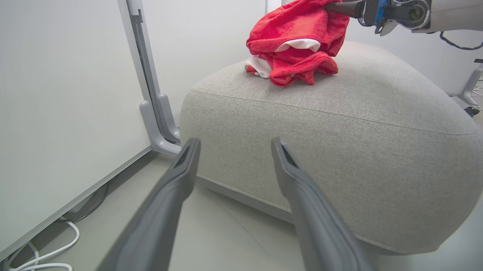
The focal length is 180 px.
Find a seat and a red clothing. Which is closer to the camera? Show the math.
Seat: pixel (339, 131), depth: about 27.6 cm
Red clothing: pixel (298, 49), depth: about 31.7 cm
Depths: 27.6 < 31.7
Answer: seat
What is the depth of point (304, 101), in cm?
30.8
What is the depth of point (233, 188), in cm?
43.0
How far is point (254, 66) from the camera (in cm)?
37.6
